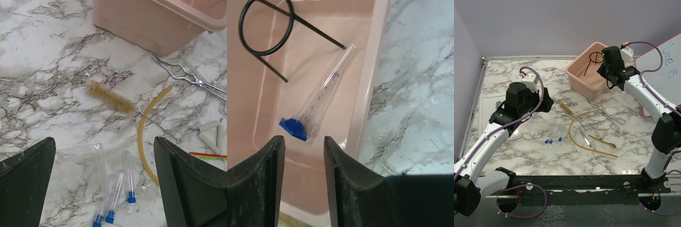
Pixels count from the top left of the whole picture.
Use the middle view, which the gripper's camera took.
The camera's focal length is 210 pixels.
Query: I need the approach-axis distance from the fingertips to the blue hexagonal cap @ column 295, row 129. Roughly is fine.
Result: 0.11 m
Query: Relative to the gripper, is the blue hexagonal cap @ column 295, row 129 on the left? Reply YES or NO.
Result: YES
